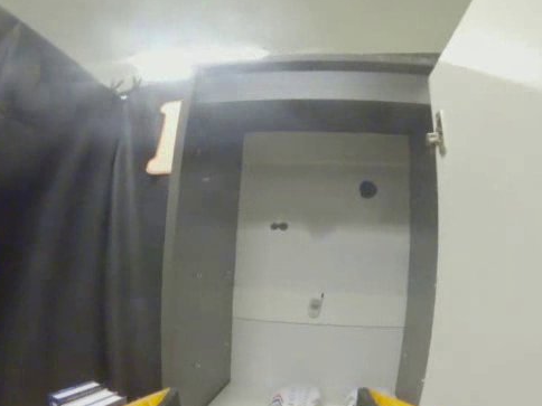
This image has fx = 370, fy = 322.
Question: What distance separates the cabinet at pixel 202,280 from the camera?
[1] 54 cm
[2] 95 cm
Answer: 1

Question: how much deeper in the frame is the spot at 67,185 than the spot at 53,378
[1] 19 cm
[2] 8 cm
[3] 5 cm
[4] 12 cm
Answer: 1

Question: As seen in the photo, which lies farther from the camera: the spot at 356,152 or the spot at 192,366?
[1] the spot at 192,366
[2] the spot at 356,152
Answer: 2

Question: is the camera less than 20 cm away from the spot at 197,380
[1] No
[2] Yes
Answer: 1

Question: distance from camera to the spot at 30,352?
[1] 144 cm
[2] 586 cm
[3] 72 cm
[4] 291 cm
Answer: 3

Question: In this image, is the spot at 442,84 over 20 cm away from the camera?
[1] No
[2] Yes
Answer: 2

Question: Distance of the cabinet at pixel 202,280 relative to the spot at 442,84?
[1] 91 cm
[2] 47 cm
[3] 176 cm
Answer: 2

